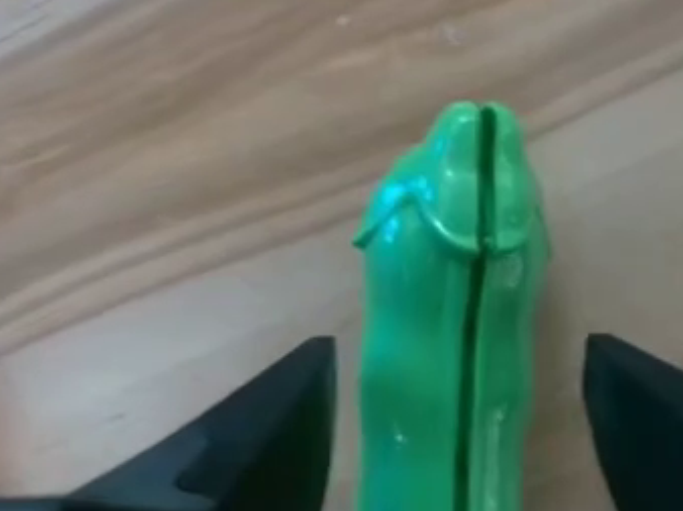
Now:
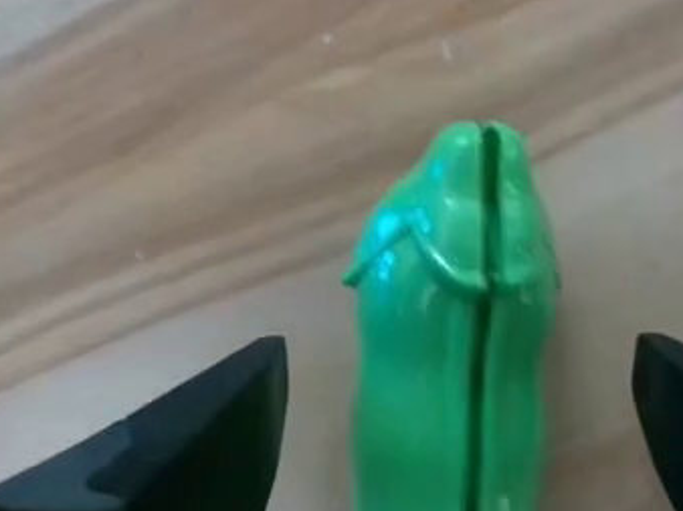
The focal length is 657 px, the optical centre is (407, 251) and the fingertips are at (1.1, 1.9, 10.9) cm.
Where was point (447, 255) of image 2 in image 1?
[446, 221]
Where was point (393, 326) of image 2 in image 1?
[397, 283]
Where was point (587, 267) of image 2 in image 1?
[580, 233]
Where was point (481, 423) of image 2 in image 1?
[473, 371]
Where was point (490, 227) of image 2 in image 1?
[485, 196]
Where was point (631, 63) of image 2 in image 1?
[624, 48]
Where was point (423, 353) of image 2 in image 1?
[423, 307]
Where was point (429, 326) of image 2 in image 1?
[428, 284]
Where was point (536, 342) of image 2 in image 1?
[523, 300]
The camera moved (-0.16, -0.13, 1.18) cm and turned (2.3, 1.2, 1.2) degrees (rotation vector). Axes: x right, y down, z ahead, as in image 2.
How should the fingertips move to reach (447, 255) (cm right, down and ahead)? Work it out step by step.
In image 1: (446, 221)
Lens distortion: small
Corrected for the turn = (446, 221) rotated by (-2.3, -1.2, -1.2) degrees = (432, 247)
Shift in x = 432 - 447 = -15 px
Pixels from centre = 432 - 407 = 25 px
Depth = (focal length * move right - pixels from centre * move ahead) / shift = (657 * (-0.16) - 25 * 1.18) / (-15) = (-105.12 - 29.5) / (-15) = -134.62 / (-15) = 9.0 cm
Right of the camera = (x - centre x) * depth / focal length = (447 - 407) * 9.0 / 657 = 0.5 cm
Down from the camera = (y - centre y) * depth / focal length = (255 - 251) * 9.0 / 657 = 0.1 cm
Offset = (right, down, depth) - fingertips = (0.5, 0.1, 9.0) - (1.1, 1.9, 10.9) = (-0.6, -1.8, -1.9) cm
If I closed now, would that point be between the fingertips? no
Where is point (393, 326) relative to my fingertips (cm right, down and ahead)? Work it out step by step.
In image 1: (397, 283)
Lens distortion: small
Corrected for the turn = (397, 283) rotated by (-2.3, -1.2, -1.2) degrees = (384, 310)
Shift in y = 310 - 326 = -16 px
Pixels from centre = 310 - 251 = 59 px
Depth = (focal length * move down - pixels from centre * move ahead) / shift = (657 * (-0.13) - 59 * 1.18) / (-16) = (-85.41 - 69.62) / (-16) = -155.03 / (-16) = 9.7 cm
Right of the camera = (x - centre x) * depth / focal length = (393 - 407) * 9.7 / 657 = -0.2 cm
Down from the camera = (y - centre y) * depth / focal length = (326 - 251) * 9.7 / 657 = 1.1 cm
Offset = (right, down, depth) - fingertips = (-0.2, 1.1, 9.7) - (1.1, 1.9, 10.9) = (-1.3, -0.8, -1.2) cm
If I closed now, would that point be between the fingertips? maybe
